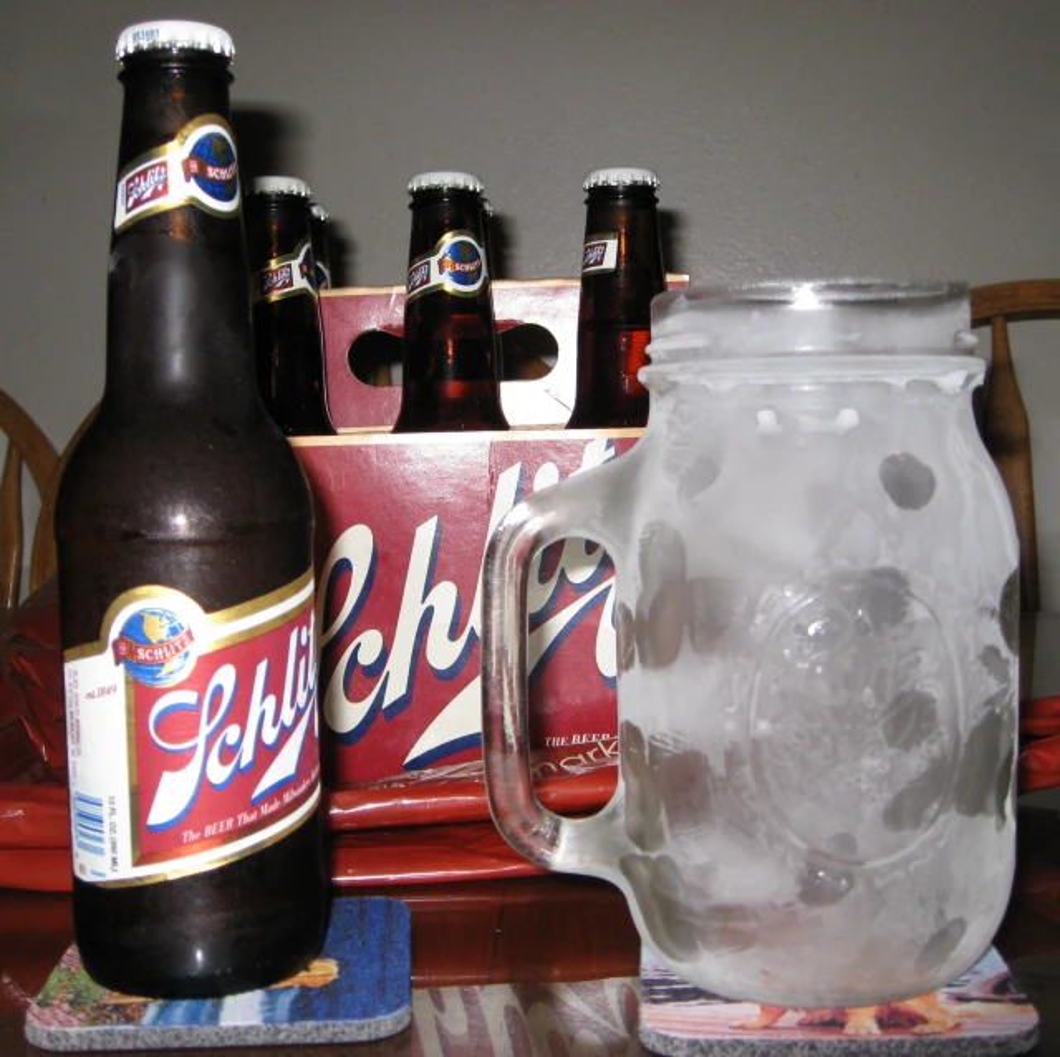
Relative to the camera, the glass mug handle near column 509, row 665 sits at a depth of 446 millimetres.
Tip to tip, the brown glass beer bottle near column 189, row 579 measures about 236 millimetres.
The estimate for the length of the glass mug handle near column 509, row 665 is 91 millimetres.
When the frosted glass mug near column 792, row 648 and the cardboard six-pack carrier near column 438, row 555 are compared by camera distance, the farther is the cardboard six-pack carrier.
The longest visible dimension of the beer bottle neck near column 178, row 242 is 88 millimetres.
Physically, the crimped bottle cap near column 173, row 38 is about 27 millimetres in length.
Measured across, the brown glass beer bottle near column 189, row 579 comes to 60 millimetres.
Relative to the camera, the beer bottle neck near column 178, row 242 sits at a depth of 461 millimetres.
